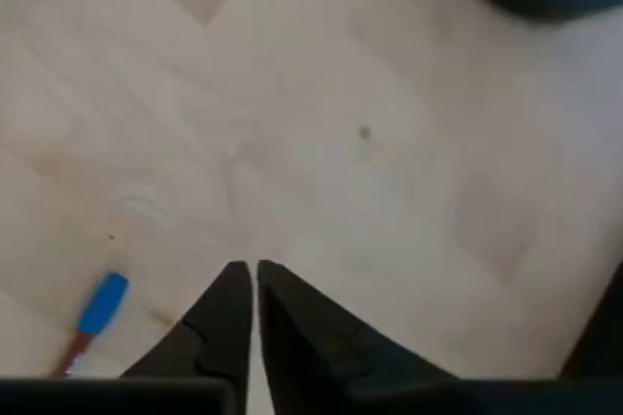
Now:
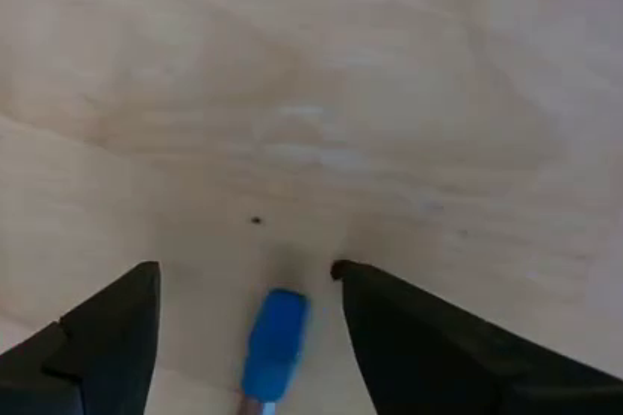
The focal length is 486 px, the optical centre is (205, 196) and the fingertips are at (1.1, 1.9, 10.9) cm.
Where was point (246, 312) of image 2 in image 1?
[90, 285]
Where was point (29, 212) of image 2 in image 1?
out of view
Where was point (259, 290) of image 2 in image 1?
[101, 273]
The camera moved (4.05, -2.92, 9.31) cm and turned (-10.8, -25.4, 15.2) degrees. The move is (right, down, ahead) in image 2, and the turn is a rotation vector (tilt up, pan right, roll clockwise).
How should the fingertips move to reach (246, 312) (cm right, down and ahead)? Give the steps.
Same point in image 1: (90, 285)
Lens distortion: small
With the camera's turn undone = (90, 285) rotated by (10.8, 25.4, -15.2) degrees = (322, 190)
Shift in y = 190 - 312 = -122 px
Pixels from centre = 190 - 196 = -6 px
Depth = (focal length * move down - pixels from centre * move ahead) / shift = (486 * (-2.92) - (-6) * 9.31) / (-122) = (-1419.12 - (-55.86)) / (-122) = -1363.26 / (-122) = 11.2 cm
Right of the camera = (x - centre x) * depth / focal length = (246 - 205) * 11.2 / 486 = 0.9 cm
Down from the camera = (y - centre y) * depth / focal length = (312 - 196) * 11.2 / 486 = 2.7 cm
Offset = (right, down, depth) - fingertips = (0.9, 2.7, 11.2) - (1.1, 1.9, 10.9) = (-0.2, 0.8, 0.3) cm
Would closing now pinch that exact spot? yes
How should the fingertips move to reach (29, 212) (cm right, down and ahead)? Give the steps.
Same point in image 1: out of view, so can't triangulate
Depth by eye: about 11.3 cm
Right of the camera = (x - centre x) * depth / focal length = (29 - 205) * 11.3 / 486 = -4.1 cm
Down from the camera = (y - centre y) * depth / focal length = (212 - 196) * 11.3 / 486 = 0.4 cm
Offset = (right, down, depth) - fingertips = (-4.1, 0.4, 11.3) - (1.1, 1.9, 10.9) = (-5.2, -1.5, 0.4) cm
Would closing now pinch that exact spot? no
